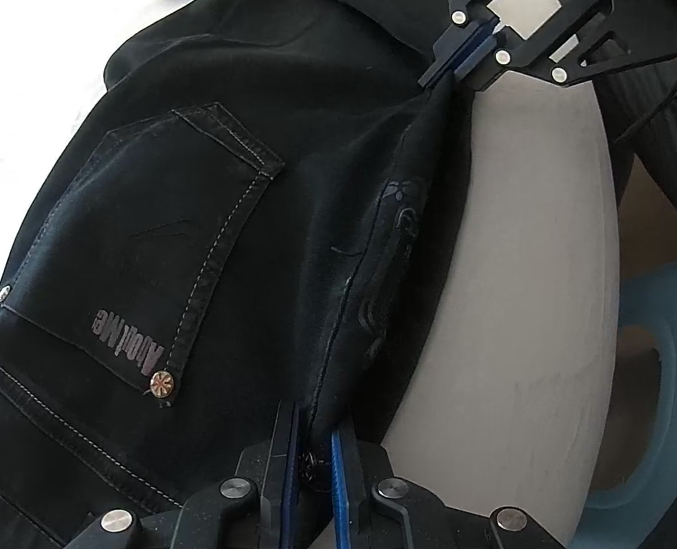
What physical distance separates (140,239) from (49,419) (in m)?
0.075

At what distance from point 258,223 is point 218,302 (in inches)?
1.30

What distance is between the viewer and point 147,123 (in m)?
0.156

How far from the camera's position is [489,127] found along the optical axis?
15.7cm

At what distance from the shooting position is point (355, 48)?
0.584 ft

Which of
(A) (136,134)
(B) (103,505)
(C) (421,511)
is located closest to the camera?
(C) (421,511)

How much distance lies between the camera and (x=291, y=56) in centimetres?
17.2

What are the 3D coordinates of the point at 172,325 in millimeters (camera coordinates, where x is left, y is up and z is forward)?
(55, -16, 120)

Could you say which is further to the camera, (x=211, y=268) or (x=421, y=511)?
(x=211, y=268)

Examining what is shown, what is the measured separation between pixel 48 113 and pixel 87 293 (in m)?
0.239

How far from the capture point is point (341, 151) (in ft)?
0.491

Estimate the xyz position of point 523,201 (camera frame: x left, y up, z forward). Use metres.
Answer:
(-0.073, 0.030, 0.139)

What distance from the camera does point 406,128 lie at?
15.3cm

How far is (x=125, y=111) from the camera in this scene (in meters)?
0.158

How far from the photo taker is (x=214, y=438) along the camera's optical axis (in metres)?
0.109

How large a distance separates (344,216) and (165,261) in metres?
0.066

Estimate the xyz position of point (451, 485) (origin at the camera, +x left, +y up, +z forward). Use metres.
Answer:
(-0.036, -0.063, 0.101)

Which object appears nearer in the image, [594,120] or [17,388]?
[17,388]

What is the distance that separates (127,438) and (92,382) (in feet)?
0.076

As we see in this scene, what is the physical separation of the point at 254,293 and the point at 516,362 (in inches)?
3.57

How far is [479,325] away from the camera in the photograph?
0.122m

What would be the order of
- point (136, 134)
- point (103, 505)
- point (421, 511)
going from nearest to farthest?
1. point (421, 511)
2. point (103, 505)
3. point (136, 134)

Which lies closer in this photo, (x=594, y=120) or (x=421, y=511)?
(x=421, y=511)
